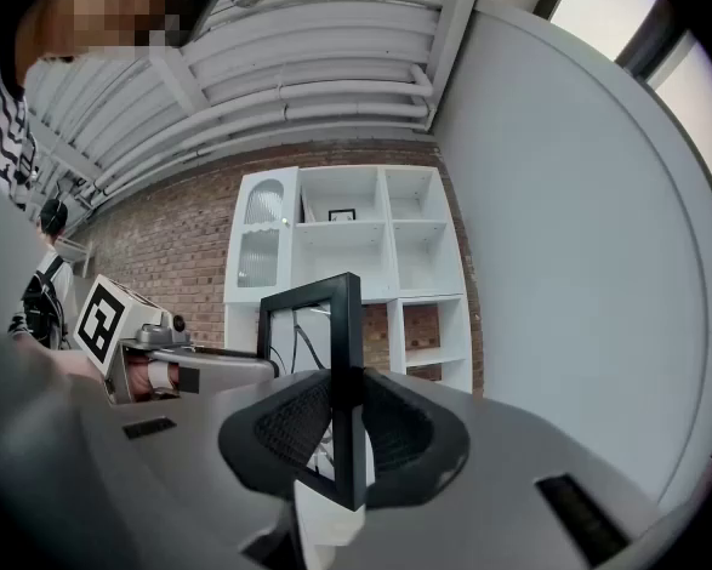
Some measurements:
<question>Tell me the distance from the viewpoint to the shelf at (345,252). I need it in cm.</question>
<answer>The shelf at (345,252) sits 96.7 cm from the camera.</answer>
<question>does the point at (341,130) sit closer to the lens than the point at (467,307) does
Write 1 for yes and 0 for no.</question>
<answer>0</answer>
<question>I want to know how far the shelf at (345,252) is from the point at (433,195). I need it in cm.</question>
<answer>As the crow flies, the shelf at (345,252) to the point at (433,195) is 56.2 cm.</answer>
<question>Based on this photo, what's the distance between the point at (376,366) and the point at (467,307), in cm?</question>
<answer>The estimated distance from the point at (467,307) to the point at (376,366) is 53.4 cm.</answer>
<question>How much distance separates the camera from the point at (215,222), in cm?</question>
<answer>The point at (215,222) appears at a camera distance of 105.7 cm.</answer>
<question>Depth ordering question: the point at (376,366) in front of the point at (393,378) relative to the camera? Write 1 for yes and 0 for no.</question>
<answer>0</answer>
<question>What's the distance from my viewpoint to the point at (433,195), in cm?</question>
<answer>The camera is separated from the point at (433,195) by 86.6 cm.</answer>
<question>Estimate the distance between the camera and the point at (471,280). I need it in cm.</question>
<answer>From the lens, the point at (471,280) is about 104.5 cm away.</answer>
